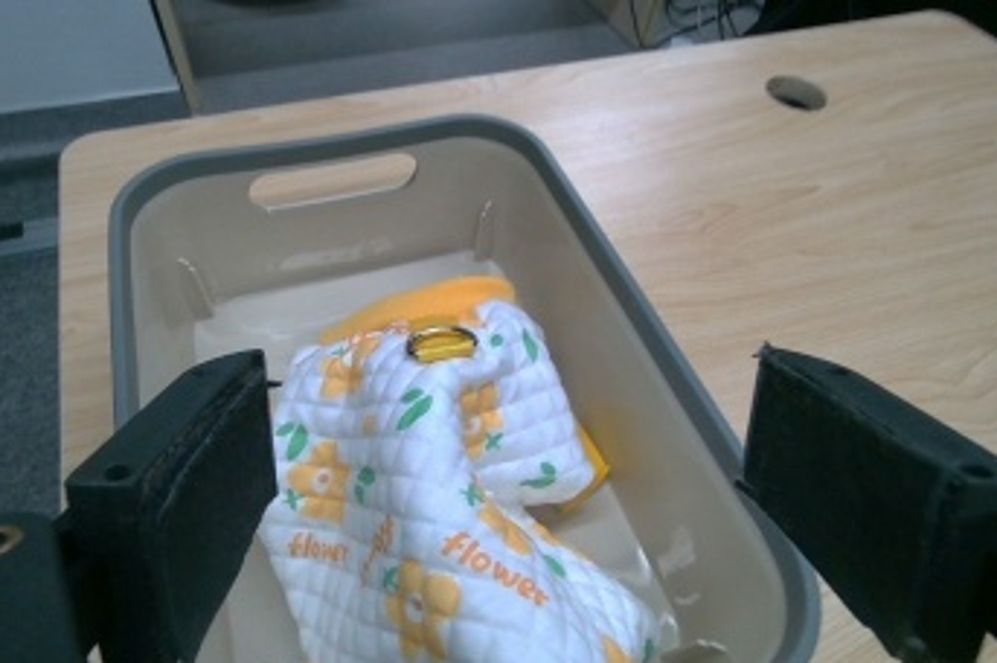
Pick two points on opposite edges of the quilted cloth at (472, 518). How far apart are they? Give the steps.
Physical size ≈ 12.3 cm
Opposite edges: (284, 583), (589, 479)
Size in pixels = sqrt((589 - 284)^2 + (583 - 479)^2) = 322 px
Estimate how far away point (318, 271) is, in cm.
35.0
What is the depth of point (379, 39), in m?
1.550
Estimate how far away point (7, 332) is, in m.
1.054
